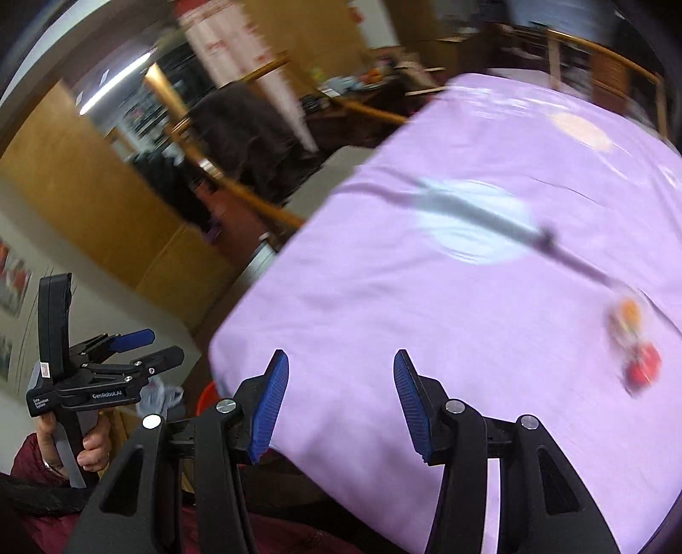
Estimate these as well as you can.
Who's farther from the camera here, the point at (391, 259) or the lilac tablecloth near (447, 319)?
The point at (391, 259).
Is the separation between the point at (356, 505) and the camera under 0.1 m? Return a boolean.
False
From this vantage point, how far off is the point at (527, 163) in meters?
0.298 m.
Please tell me whether the point at (380, 246) or the point at (261, 256) is farther from the camera.
The point at (261, 256).
